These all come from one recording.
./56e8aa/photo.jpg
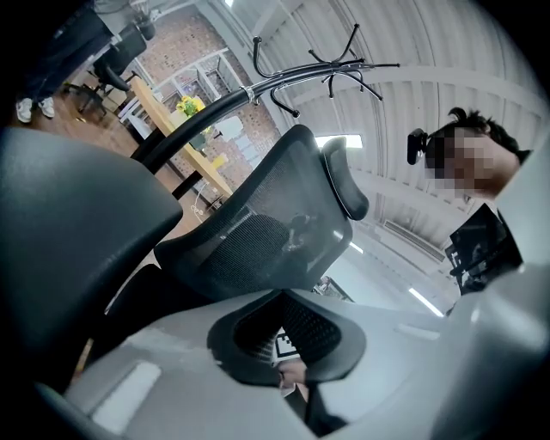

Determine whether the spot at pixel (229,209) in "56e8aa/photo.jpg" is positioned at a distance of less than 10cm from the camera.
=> no
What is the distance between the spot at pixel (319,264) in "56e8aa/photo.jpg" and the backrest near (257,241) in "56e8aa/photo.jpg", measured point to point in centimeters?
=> 26.7cm
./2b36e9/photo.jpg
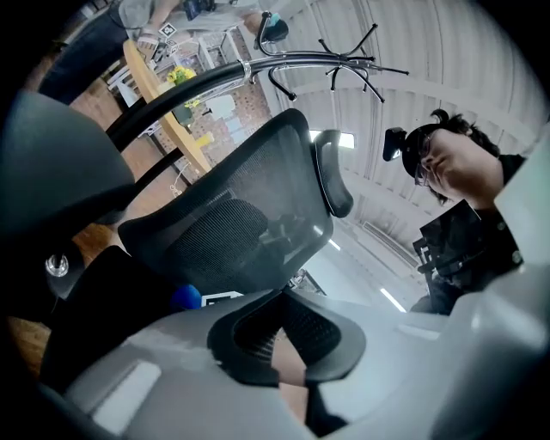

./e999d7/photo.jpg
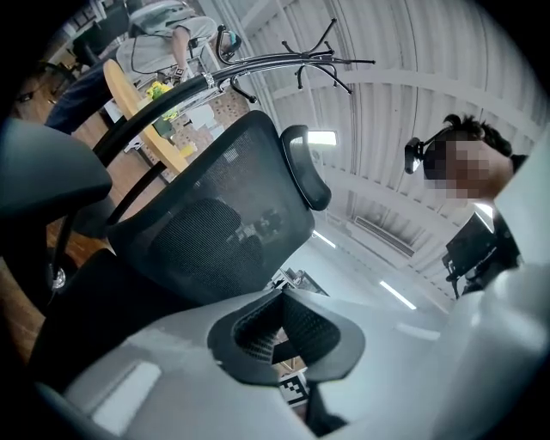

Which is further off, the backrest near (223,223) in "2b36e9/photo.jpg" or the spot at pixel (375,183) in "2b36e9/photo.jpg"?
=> the spot at pixel (375,183) in "2b36e9/photo.jpg"
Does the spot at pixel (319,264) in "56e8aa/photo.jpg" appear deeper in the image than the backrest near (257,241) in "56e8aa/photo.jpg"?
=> yes
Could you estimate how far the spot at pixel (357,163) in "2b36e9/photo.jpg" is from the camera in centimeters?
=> 194.3cm
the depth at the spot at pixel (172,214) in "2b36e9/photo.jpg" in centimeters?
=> 18.7cm
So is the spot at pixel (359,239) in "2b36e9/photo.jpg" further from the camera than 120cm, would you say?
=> yes
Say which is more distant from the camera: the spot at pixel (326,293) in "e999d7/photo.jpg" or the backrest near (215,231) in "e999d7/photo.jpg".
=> the spot at pixel (326,293) in "e999d7/photo.jpg"
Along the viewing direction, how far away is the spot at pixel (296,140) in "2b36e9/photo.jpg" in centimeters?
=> 30.5cm
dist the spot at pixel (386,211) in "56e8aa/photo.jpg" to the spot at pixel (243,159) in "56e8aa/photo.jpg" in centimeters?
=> 305.0cm
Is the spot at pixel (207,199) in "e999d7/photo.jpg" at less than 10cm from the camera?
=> no
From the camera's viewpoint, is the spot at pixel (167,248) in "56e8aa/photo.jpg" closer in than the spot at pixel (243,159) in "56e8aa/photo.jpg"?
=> yes
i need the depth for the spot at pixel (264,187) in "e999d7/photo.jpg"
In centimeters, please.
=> 37.3cm
